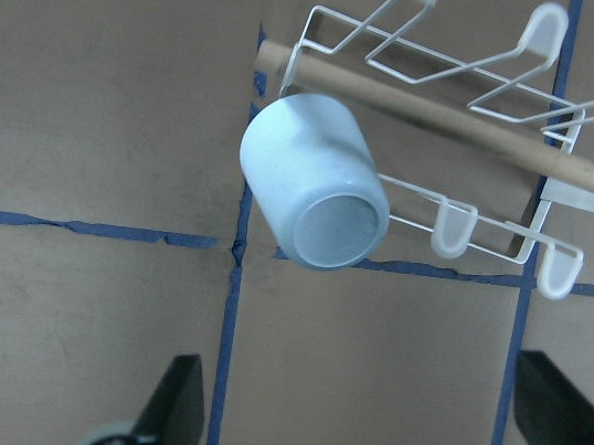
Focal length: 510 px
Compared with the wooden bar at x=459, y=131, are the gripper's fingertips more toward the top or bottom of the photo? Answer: Bottom
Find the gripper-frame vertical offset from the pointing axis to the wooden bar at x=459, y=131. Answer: Up by 74 millimeters
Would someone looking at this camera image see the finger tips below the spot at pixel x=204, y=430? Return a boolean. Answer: False
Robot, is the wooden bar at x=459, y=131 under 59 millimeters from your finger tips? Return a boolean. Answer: False
